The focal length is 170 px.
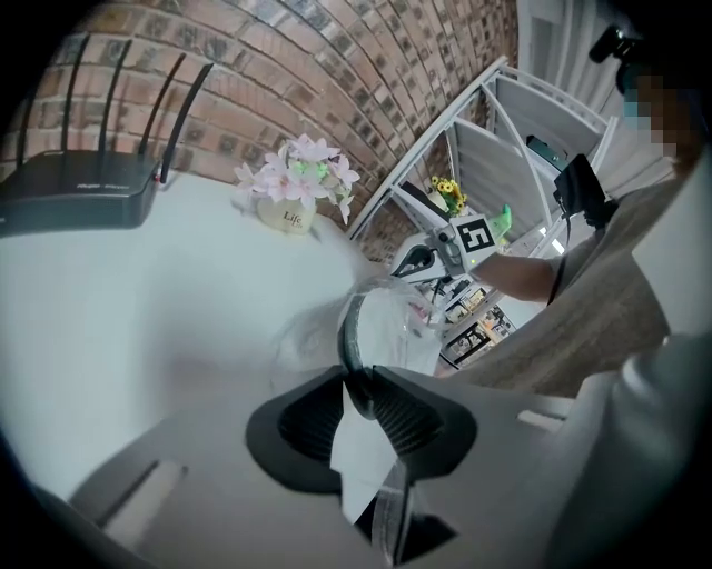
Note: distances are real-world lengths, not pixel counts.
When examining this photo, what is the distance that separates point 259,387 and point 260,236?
9.78 inches

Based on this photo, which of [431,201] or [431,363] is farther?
[431,201]

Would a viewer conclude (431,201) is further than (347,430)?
Yes

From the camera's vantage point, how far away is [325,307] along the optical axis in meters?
0.253

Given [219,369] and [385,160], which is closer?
[219,369]

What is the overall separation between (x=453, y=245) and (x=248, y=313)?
1.046ft

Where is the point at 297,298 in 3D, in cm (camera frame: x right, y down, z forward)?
(-7.9, 2.2, 22.8)

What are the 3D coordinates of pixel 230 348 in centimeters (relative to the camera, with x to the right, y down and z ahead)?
(-11.1, 5.9, 12.6)

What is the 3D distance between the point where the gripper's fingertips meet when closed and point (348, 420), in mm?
93

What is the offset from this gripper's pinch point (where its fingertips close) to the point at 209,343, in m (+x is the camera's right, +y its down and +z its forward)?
(-0.134, 0.000, 0.005)

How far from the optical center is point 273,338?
0.534 feet

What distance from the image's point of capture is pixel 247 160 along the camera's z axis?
31.9 cm

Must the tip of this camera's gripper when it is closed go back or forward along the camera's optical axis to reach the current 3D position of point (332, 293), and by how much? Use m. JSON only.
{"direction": "forward", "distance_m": 0.179}

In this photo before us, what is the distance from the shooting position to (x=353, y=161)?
509 mm

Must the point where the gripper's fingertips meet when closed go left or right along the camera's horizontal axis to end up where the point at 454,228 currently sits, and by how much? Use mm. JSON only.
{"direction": "right", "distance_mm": 163}

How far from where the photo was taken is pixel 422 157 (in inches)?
26.16

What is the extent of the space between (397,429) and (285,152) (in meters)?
0.380

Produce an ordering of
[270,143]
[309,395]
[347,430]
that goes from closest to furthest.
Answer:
[309,395] → [347,430] → [270,143]

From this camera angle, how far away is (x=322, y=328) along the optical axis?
0.218 meters

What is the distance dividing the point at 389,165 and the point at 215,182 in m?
0.627

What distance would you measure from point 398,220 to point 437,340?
2.653 feet

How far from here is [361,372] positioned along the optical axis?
0.321 feet

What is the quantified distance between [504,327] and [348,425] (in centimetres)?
418.7

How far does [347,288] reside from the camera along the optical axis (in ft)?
1.104

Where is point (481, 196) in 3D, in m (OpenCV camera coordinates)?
(0.858, -0.588, 0.894)

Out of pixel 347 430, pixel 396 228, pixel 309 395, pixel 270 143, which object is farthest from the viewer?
pixel 396 228

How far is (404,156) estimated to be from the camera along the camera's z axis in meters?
0.604
